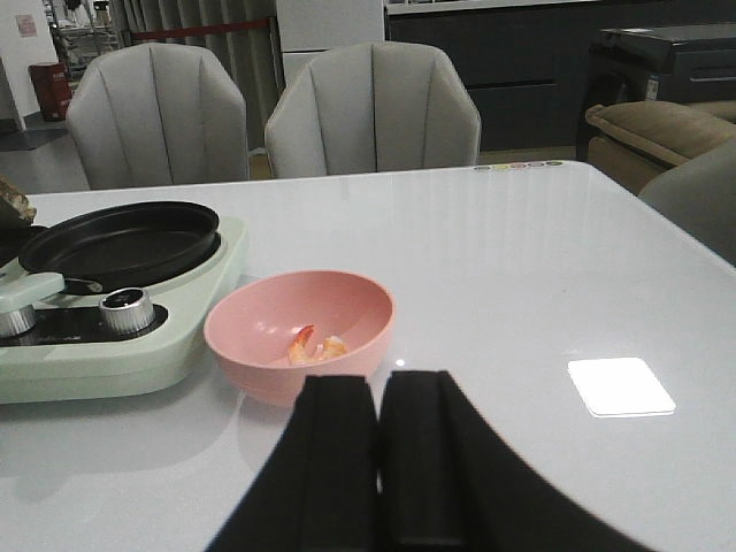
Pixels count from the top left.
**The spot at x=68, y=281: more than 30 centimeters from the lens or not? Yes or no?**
Yes.

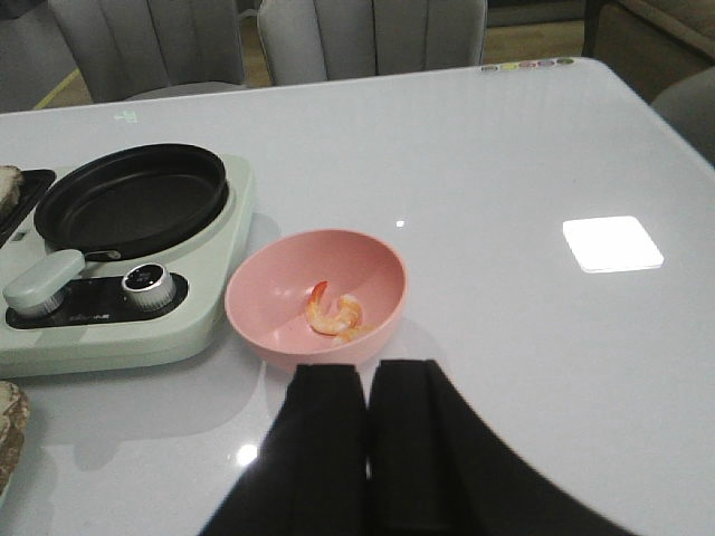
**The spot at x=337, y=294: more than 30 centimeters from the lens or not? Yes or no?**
Yes.

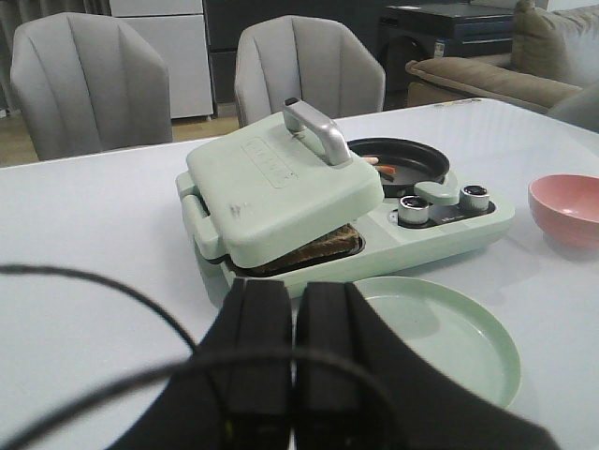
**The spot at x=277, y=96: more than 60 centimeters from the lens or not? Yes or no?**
Yes.

